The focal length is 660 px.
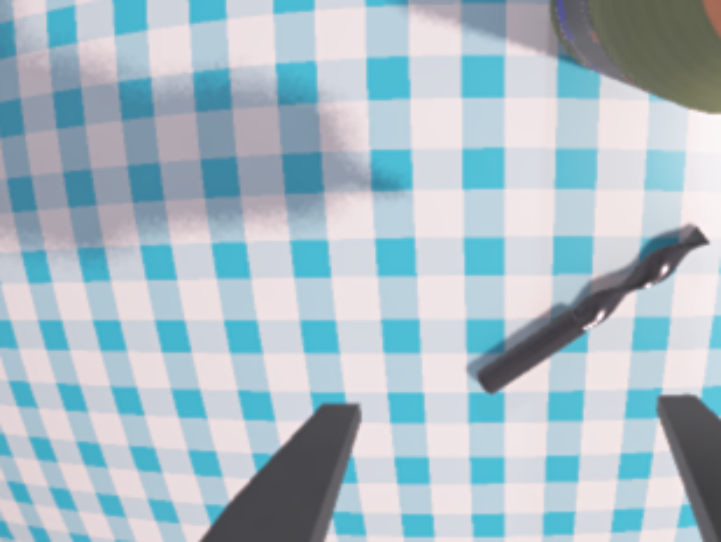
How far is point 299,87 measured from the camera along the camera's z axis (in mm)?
223

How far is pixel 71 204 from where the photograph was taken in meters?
0.255

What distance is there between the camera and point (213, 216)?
0.245 m

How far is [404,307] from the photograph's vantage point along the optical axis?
0.245 m

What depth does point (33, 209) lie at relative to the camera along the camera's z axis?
0.850 ft

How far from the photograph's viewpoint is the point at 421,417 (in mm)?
261

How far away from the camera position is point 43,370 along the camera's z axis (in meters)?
0.289

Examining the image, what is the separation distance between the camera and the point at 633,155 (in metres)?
0.210
